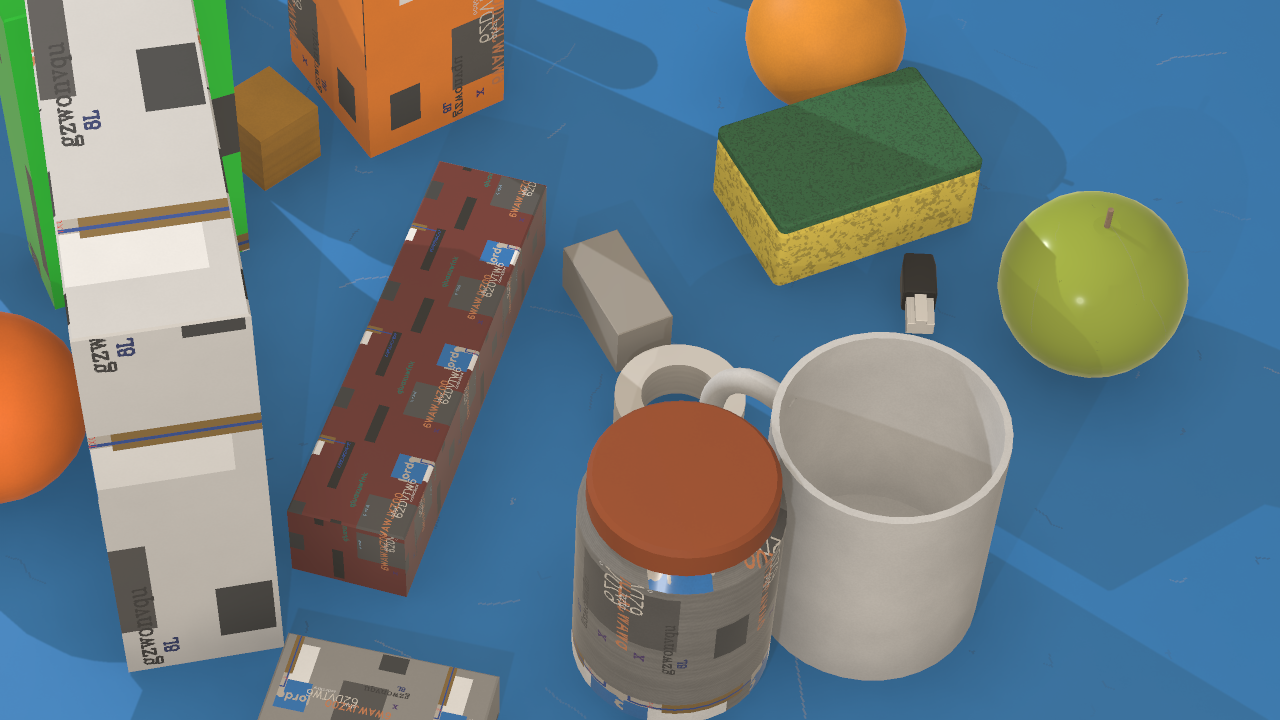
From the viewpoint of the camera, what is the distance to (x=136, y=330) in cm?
95.9

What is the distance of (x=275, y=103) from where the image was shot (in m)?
1.261

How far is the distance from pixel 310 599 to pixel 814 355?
8.74 inches

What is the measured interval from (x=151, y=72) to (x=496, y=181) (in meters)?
0.224

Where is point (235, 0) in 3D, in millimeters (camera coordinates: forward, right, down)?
(1344, -188, -167)

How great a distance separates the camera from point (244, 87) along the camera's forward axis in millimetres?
1266

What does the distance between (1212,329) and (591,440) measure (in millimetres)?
275

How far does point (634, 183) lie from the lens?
1282 mm

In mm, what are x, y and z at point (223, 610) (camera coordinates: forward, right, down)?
(1093, -157, 95)

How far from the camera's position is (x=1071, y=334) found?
1.178 m

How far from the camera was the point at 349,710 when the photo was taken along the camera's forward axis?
1.074 metres

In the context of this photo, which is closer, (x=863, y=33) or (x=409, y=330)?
(x=409, y=330)

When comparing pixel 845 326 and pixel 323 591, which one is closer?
pixel 323 591

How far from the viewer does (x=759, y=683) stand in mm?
1120

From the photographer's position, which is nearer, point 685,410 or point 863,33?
point 685,410

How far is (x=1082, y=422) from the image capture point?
1207 mm

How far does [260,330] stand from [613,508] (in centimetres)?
25.1
